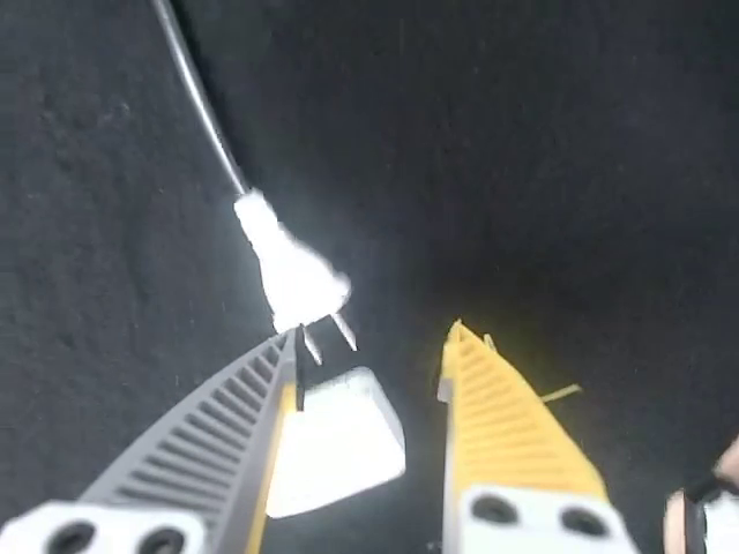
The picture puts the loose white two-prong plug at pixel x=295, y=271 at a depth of 16.6 centimeters.
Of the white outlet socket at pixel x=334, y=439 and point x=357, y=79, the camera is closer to point x=357, y=79.
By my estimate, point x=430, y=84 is 15.3 centimeters from the camera.
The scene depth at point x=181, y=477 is 8.3 centimeters.
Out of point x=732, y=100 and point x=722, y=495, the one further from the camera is point x=722, y=495.
